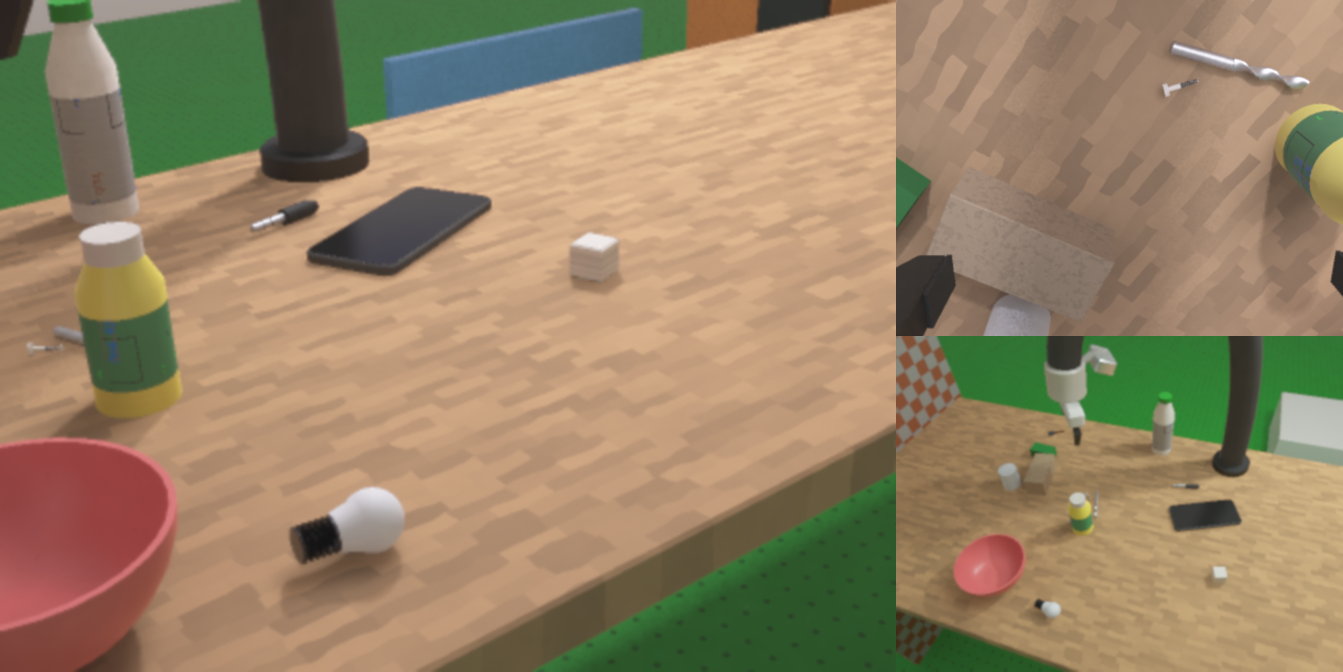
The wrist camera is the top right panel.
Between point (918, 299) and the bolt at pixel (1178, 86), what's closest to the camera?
point (918, 299)
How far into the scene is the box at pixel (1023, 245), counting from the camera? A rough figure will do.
28cm
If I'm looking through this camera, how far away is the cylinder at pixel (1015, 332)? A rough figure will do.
30cm
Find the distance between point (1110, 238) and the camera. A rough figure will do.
31cm
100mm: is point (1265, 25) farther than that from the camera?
yes
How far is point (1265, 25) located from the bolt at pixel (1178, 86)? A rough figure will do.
6cm
